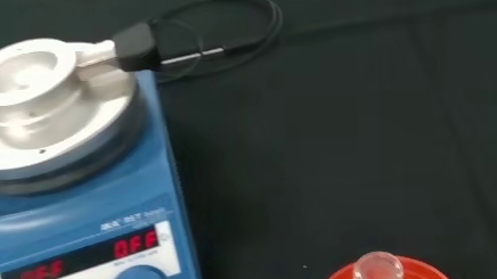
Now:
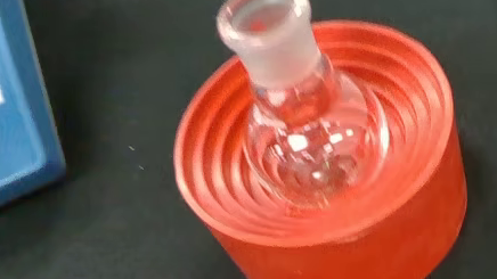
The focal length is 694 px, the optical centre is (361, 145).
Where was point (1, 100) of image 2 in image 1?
[179, 272]
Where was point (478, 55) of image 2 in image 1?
[479, 277]
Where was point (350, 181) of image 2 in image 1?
out of view
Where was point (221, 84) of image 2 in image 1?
out of view
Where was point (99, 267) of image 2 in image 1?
out of view
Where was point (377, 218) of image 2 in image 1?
out of view
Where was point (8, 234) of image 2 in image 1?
out of view
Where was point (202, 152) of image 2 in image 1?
out of view
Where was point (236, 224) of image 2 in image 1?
out of view
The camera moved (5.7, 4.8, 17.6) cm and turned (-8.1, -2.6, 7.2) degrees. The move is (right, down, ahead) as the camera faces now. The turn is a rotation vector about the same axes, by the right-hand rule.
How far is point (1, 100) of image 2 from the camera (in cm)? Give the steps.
Same point in image 1: (179, 272)
Lens distortion: too large to triangulate
Depth ≈ 28.6 cm
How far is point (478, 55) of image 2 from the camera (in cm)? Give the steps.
Same point in image 1: (479, 277)
Lens distortion: small
Corrected for the turn = (479, 277) rotated by (8.1, 2.6, -7.2) degrees = (519, 161)
Shift in y = 161 - 55 = 106 px
Pixels from centre = 161 - 145 = 16 px
Depth = (focal length · move down - pixels from centre · move ahead) / shift = (694 · 4.8 - 16 · 17.6) / 106 = (3331.2 - 281.6) / 106 = 3049.6 / 106 = 28.8 cm
